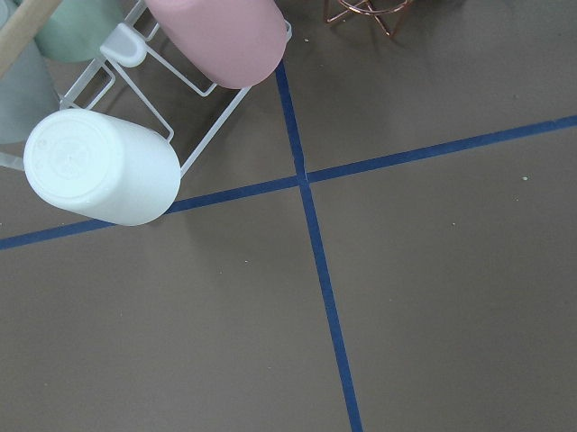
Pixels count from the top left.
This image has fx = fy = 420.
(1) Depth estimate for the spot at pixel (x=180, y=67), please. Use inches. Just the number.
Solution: 15.5
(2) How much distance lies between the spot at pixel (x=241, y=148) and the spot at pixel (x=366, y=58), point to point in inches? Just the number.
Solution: 5.6
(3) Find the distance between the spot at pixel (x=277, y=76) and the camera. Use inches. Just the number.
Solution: 15.4
